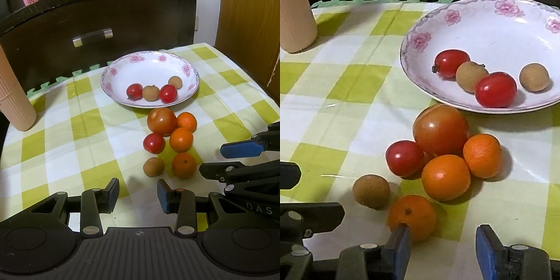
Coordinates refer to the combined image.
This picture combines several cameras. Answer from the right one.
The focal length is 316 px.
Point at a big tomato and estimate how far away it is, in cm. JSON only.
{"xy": [440, 129], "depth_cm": 22.8}
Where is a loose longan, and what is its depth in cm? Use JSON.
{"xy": [371, 192], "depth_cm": 22.5}
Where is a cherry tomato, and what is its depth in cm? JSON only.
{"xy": [404, 157], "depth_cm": 23.7}
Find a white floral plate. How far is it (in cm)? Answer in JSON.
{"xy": [498, 34], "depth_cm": 32.8}
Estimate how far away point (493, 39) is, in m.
0.33
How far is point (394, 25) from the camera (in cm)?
37.4
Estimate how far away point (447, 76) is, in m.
0.29
